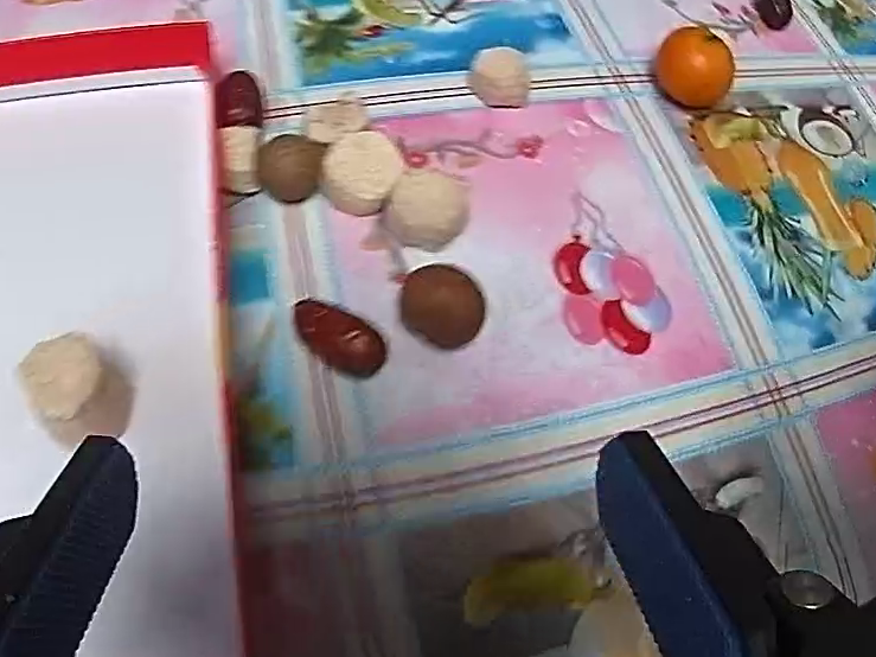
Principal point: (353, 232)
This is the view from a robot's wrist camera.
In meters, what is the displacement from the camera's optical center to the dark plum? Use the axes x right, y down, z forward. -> (0.222, -0.131, 0.341)
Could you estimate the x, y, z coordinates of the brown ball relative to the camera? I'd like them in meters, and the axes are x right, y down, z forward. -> (0.025, 0.019, 0.226)
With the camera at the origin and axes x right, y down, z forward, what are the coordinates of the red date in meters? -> (-0.008, 0.027, 0.219)
